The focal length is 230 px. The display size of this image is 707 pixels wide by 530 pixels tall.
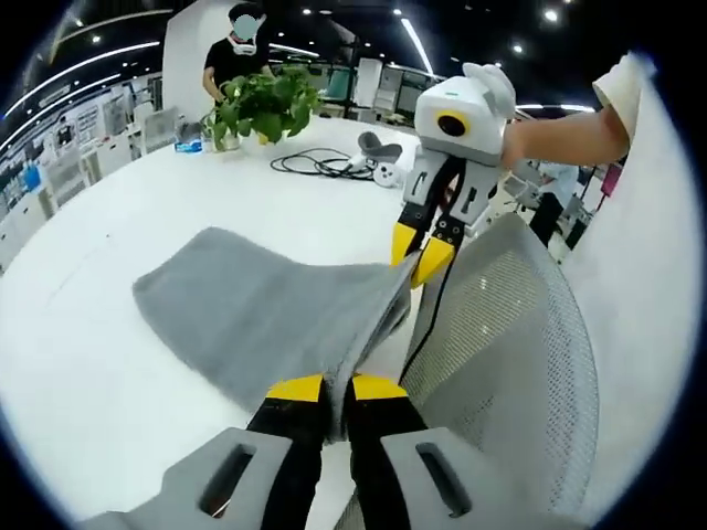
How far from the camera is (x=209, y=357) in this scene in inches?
7.94

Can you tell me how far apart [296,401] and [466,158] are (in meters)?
0.224

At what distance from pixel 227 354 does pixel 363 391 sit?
18.4cm

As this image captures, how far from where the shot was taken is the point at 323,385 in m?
0.097

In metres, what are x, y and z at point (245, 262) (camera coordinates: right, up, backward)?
(-0.137, 0.010, -0.300)

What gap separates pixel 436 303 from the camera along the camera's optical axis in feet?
0.981

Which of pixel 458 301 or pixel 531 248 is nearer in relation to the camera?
pixel 531 248

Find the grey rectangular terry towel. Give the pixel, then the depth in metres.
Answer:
[264, 320], 0.247 metres

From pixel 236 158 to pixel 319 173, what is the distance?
0.985ft

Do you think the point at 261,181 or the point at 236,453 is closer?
the point at 236,453

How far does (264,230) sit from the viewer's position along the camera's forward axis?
380mm

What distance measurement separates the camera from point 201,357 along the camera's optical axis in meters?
0.199

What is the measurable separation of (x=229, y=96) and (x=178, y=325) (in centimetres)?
70.2

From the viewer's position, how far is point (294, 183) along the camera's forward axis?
52.9 centimetres

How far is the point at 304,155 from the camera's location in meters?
0.704

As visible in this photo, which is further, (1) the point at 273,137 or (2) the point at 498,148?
(1) the point at 273,137

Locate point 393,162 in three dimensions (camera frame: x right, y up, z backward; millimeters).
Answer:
(160, 359, -724)

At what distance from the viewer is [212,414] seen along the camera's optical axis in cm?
16.7

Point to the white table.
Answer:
[99, 265]
